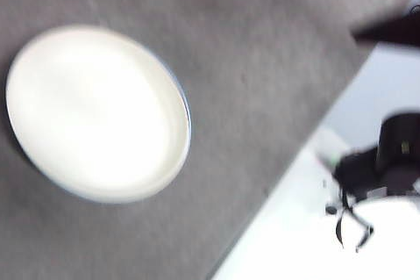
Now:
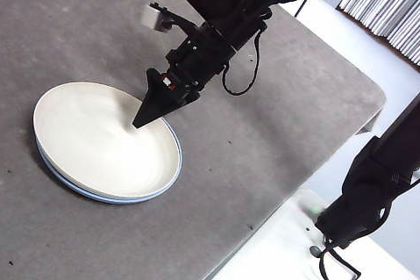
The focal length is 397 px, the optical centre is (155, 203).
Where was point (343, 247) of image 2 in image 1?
[358, 200]
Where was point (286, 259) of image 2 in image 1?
[301, 226]
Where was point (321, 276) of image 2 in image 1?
[336, 238]
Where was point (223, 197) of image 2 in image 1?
[235, 158]
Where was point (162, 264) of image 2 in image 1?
[175, 256]
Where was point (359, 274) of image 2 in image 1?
[371, 231]
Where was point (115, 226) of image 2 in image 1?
[121, 219]
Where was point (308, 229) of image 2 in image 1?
[325, 184]
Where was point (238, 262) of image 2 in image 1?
[253, 238]
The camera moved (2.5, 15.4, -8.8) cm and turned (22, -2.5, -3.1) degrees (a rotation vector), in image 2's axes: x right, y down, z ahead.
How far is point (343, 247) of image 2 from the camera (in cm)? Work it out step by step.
In image 1: (358, 200)
Lens distortion: small
Without the rotation = (358, 200) rotated by (-22, 2.5, 3.1) degrees = (394, 375)
Disparity in y = 375 − 247 = 128 px
Pixels from centre = 375 − 203 = 172 px
Depth = (focal length × move down − pixels from centre × move ahead) / disparity = (397 × 15.4 − 172 × (-8.8)) / 128 = (6113.8 − (-1513.6)) / 128 = 7627.4 / 128 = 59.6 cm
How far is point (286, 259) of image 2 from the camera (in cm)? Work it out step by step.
In image 1: (301, 226)
Lens distortion: small
Without the rotation = (301, 226) rotated by (-22, 2.5, 3.1) degrees = (332, 403)
Disparity in y = 403 − 259 = 144 px
Pixels from centre = 403 − 203 = 200 px
Depth = (focal length × move down − pixels from centre × move ahead) / disparity = (397 × 15.4 − 200 × (-8.8)) / 144 = (6113.8 − (-1760)) / 144 = 7873.8 / 144 = 54.7 cm
